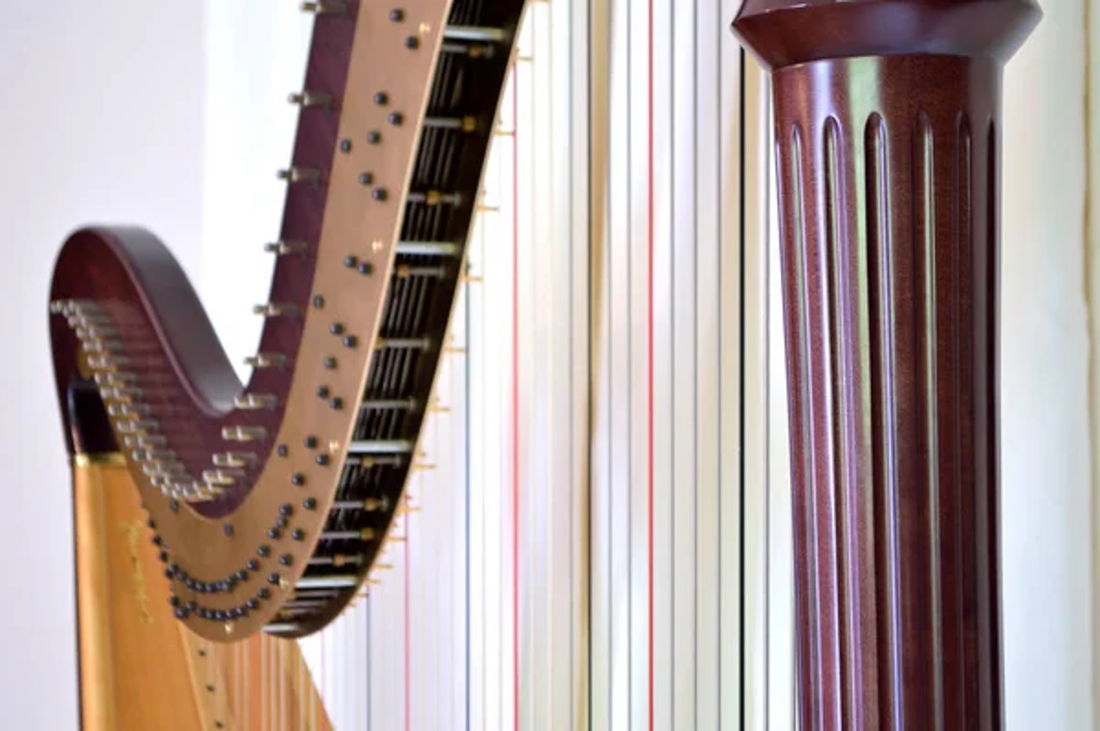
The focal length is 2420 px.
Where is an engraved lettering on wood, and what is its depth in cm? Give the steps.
Pixel: (136, 568)
Endpoints: (131, 523), (145, 623)
Size in pixels = sqrt((145 - 131)**2 + (623 - 523)**2) = 101 px
Physical size ~ 9.0 cm
Depth = focal length * physical size / size in pixels = 2420 * 9.0 / 101 = 215.6 cm
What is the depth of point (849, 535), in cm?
103.7
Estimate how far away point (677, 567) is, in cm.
164.4
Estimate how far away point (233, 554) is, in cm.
174.2
